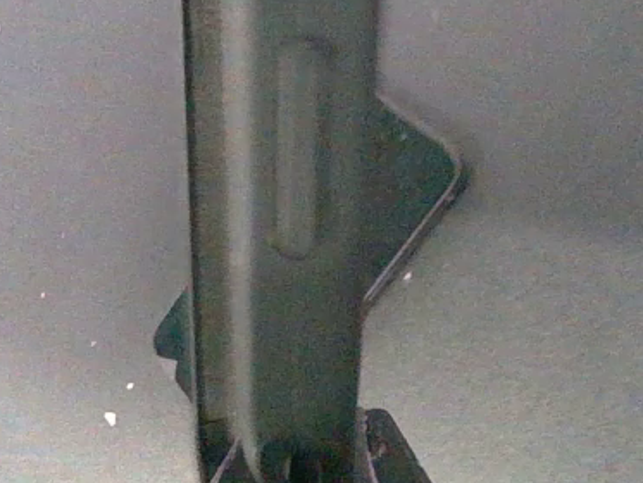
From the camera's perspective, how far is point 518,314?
229 mm

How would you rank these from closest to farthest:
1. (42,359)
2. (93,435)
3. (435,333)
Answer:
1. (435,333)
2. (93,435)
3. (42,359)

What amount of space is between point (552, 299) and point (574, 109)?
0.066 m

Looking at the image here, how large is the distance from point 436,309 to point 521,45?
0.101 metres

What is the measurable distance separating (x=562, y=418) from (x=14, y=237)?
289 millimetres

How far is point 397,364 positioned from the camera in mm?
245

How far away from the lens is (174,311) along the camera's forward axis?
0.970 ft

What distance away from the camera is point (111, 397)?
1.008 feet

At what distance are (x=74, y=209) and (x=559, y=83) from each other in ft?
0.782

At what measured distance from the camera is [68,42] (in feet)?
1.224

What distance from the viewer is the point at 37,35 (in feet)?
1.277

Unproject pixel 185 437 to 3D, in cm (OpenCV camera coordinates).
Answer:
(-5.7, 8.2, 28.3)

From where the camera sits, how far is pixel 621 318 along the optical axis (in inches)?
8.42

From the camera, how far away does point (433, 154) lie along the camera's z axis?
24.7 centimetres

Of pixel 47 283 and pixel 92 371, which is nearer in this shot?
pixel 92 371

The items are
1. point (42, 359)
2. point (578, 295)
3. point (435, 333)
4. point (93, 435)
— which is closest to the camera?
point (578, 295)

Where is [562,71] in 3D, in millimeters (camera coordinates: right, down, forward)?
(85, -60, 237)

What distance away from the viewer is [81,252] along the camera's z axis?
33.4 cm

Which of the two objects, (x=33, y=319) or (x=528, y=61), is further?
(x=33, y=319)

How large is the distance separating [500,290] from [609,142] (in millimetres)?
61

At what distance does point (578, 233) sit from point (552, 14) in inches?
3.19

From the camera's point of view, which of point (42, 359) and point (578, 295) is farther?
point (42, 359)

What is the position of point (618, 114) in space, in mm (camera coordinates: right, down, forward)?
(99, -42, 225)
